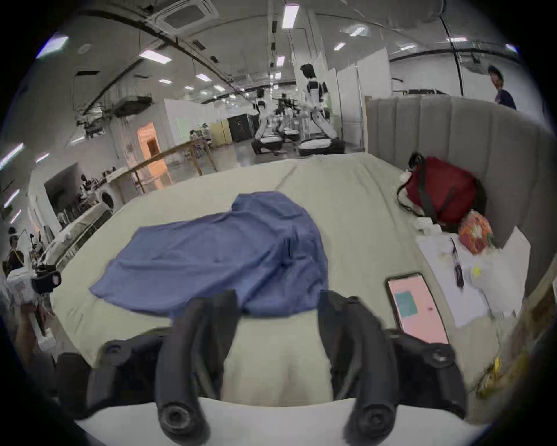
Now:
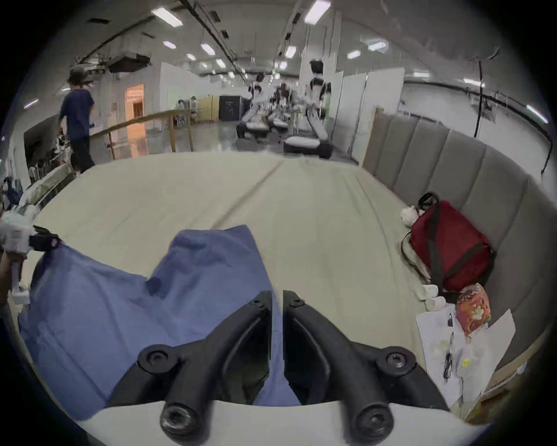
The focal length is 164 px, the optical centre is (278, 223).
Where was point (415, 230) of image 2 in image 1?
[409, 185]
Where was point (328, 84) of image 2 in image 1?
[323, 84]
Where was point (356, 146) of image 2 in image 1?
[364, 136]
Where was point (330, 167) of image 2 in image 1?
[339, 159]
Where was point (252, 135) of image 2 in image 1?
[268, 148]
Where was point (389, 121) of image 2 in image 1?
[377, 105]
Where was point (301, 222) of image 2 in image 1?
[317, 197]
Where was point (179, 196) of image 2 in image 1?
[225, 199]
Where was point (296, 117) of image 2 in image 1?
[304, 122]
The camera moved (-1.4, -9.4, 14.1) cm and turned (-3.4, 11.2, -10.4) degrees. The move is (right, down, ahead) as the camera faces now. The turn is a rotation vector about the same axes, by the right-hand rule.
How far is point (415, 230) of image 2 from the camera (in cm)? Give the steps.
Same point in image 1: (409, 185)
Lens distortion: too large to triangulate
Depth ~ 32.9 cm
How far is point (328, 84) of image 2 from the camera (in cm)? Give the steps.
Same point in image 1: (323, 84)
Lens distortion: too large to triangulate
Depth ~ 158.1 cm
